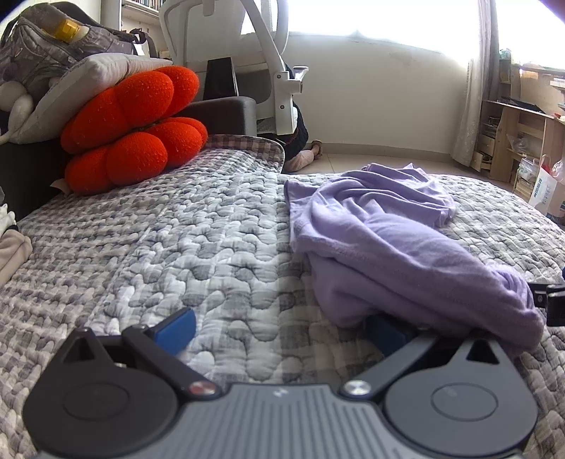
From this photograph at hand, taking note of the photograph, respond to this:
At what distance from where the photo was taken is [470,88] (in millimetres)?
1481

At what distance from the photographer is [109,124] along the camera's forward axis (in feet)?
1.31

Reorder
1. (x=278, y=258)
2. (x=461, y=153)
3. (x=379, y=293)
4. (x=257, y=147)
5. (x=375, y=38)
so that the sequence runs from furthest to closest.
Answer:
(x=461, y=153)
(x=375, y=38)
(x=257, y=147)
(x=278, y=258)
(x=379, y=293)

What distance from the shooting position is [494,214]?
253 mm

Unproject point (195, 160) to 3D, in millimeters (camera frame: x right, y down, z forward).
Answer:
(-197, -205, 570)

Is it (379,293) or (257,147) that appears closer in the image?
(379,293)

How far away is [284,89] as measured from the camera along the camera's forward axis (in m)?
0.82

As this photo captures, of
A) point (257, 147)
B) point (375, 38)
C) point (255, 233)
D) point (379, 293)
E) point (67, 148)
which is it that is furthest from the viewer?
point (375, 38)

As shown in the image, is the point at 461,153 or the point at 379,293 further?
the point at 461,153

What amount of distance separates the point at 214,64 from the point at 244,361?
0.95 meters

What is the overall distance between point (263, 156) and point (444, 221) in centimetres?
54.4

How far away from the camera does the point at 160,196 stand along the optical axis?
365 mm

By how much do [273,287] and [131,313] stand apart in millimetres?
101

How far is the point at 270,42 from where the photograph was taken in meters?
0.71

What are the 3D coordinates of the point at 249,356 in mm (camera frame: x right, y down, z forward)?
(-16, 57, 132)

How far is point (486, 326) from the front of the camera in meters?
0.08

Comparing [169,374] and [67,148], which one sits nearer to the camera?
[169,374]

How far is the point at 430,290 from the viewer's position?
3.75 inches

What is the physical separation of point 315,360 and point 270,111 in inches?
35.65

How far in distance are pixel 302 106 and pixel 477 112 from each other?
1.54 m

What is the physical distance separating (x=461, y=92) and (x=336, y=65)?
1.19 m

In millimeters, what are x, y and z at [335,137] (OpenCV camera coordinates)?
(474, -937, 2067)

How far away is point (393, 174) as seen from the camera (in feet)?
1.12
